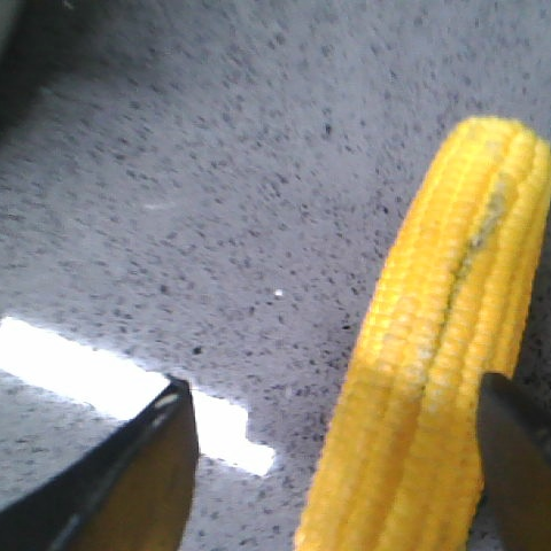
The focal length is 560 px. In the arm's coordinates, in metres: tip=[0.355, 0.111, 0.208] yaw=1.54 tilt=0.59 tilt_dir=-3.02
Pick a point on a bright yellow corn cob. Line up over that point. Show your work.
Bright yellow corn cob: pixel (396, 487)
Going straight down, the gripper lands at: (352, 408)
Offset right in the image ≈ 0.012 m
Offset up in the image ≈ -0.021 m
Image right, in the arm's axes = (cos(yaw), sin(yaw)) = (cos(1.54), sin(1.54)) = (0.031, 1.000)
Image up, in the arm's axes = (-sin(yaw), cos(yaw)) = (-1.000, 0.031)
Move = offset right × image right + offset up × image up = 0.012 × (0.031, 1.000) + (-0.021) × (-1.000, 0.031) = (0.021, 0.011) m
Goal = tip + move = (0.355, 0.111) + (0.021, 0.011) = (0.376, 0.122) m
Length of the move = √(0.021² + 0.011²) = 0.024 m
Lined up before moving (within 0.02 m)? 0.024 ≥ 0.02, so no
